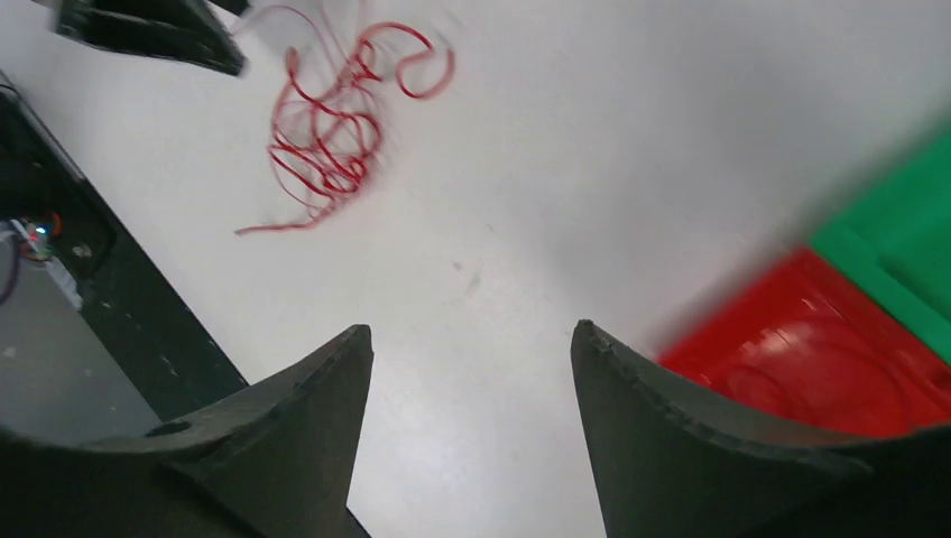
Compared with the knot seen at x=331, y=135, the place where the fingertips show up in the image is lower.
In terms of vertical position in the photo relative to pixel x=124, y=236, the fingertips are further down.
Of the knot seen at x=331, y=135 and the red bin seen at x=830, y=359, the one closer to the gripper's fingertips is the red bin.
